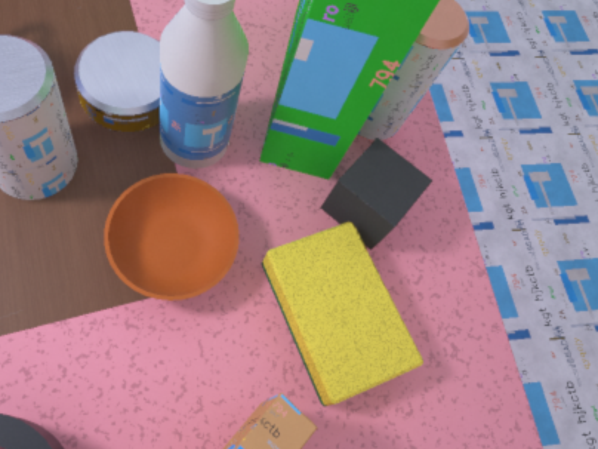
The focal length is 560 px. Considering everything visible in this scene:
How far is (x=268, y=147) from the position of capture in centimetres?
44.6

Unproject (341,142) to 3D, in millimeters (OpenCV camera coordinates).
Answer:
(31, -61, 422)

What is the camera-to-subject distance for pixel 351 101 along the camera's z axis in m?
0.374

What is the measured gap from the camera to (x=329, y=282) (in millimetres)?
414

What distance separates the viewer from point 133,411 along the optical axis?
1.243ft

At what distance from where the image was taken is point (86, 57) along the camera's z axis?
430 millimetres

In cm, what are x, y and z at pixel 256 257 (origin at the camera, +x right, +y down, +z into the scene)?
(-3.3, 2.5, 43.9)

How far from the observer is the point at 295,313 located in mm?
400

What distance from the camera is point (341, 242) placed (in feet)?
1.402

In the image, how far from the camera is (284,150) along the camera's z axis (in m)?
0.445

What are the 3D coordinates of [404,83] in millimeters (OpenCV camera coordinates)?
(79, -105, 422)

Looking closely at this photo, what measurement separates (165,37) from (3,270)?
0.207 m

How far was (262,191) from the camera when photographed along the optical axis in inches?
18.12
